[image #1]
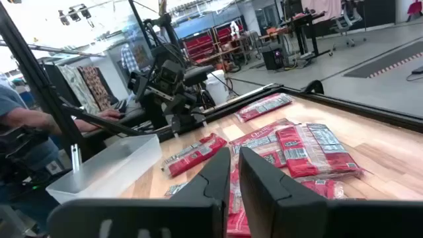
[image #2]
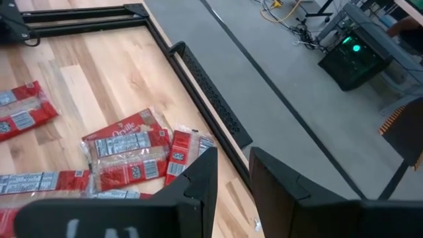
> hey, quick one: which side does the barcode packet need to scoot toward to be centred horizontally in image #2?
Right
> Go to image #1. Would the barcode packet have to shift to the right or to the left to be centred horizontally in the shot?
Left
